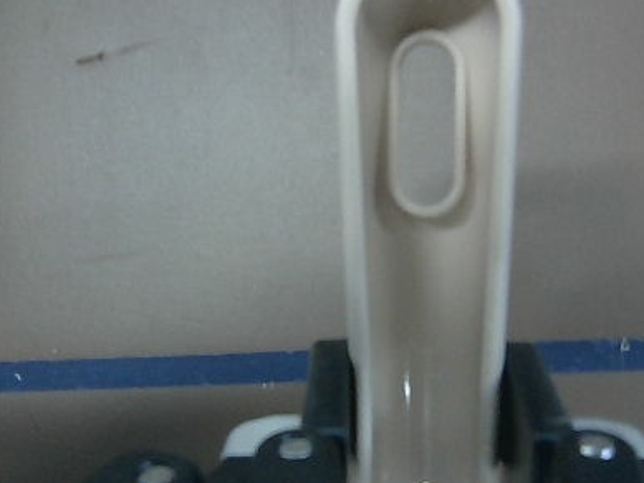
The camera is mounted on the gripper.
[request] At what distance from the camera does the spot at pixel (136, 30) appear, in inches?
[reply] 10.3 inches
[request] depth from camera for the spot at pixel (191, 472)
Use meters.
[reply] 0.102 meters
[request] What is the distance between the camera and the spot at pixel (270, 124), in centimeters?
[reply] 25.3 centimeters
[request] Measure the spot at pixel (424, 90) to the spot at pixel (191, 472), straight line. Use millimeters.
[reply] 172 millimeters
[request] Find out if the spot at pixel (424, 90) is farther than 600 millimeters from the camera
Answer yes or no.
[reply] no
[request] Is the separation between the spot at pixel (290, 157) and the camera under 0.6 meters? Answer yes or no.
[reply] yes
